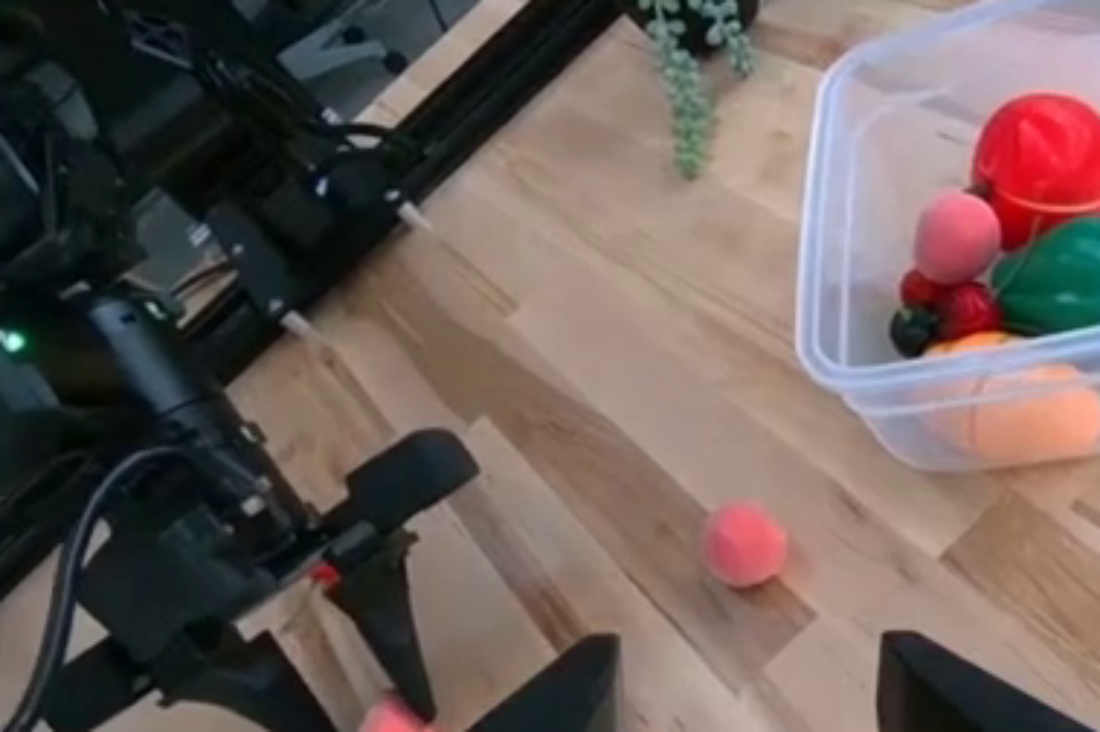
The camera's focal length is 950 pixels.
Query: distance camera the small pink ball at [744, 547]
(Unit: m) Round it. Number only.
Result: 0.36
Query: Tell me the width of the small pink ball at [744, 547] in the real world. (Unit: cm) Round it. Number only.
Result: 3
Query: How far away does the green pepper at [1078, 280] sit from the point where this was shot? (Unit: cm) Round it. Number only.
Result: 32
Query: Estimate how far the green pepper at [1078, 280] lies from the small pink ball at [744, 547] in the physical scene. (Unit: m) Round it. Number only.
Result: 0.15
